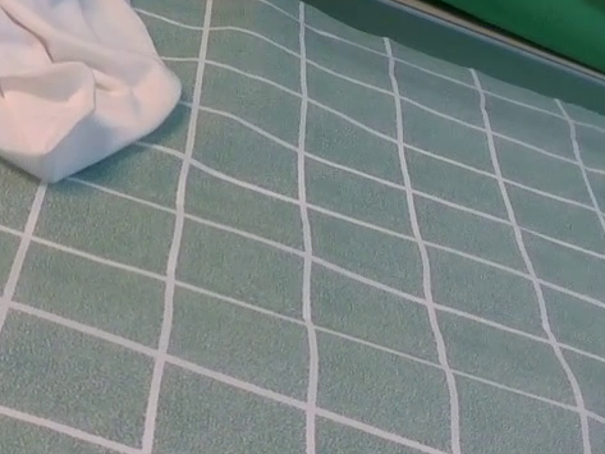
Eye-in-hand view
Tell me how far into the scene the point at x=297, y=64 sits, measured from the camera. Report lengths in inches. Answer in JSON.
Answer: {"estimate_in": 21.2}
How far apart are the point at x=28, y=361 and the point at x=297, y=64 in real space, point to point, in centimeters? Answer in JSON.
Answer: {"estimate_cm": 26.7}
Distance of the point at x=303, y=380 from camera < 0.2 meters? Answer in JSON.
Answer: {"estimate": false}
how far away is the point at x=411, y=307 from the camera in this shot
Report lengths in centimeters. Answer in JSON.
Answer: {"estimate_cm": 41.1}
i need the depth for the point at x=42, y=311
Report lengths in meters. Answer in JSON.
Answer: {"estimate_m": 0.327}
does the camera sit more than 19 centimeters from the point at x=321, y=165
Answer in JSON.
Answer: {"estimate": true}
